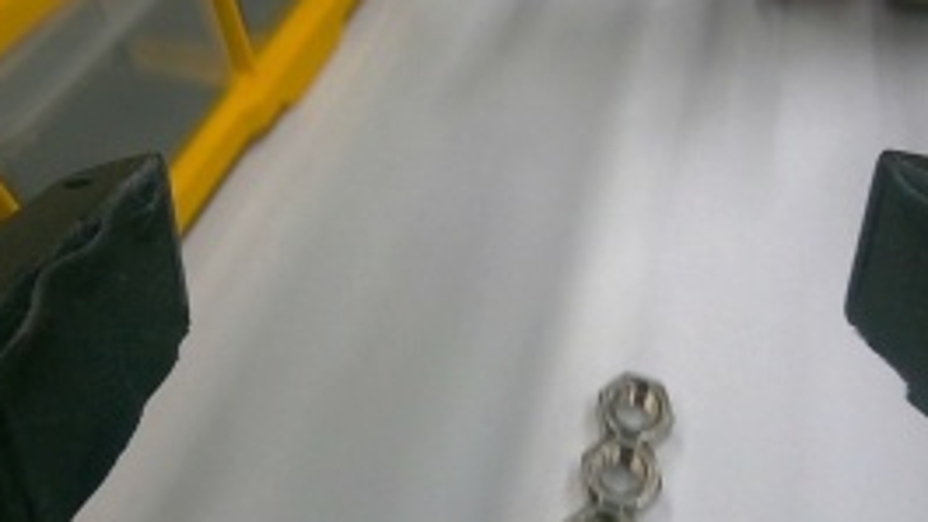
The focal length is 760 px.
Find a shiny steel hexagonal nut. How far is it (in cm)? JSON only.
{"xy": [618, 467], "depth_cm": 22.7}
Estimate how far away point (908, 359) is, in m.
0.083
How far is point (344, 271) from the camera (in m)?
0.286
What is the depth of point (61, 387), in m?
0.071
